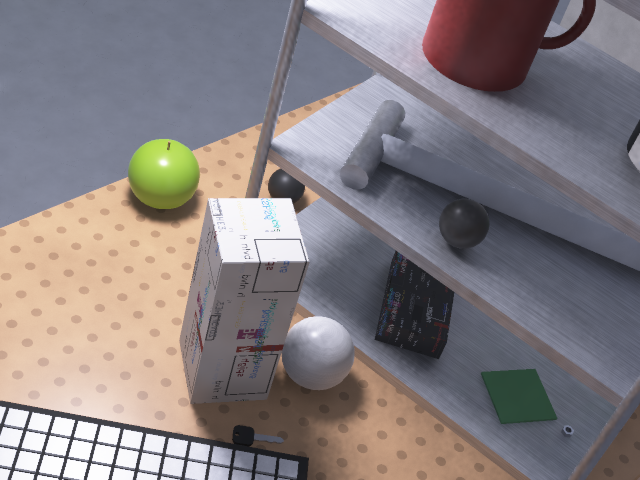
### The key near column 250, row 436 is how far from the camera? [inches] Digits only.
37.2

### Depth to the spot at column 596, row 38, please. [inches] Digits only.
64.7

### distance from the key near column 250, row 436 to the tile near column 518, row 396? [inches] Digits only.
10.3

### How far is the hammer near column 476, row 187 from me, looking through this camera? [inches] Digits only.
38.1

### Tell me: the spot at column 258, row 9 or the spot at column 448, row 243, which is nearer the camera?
spot at column 448, row 243

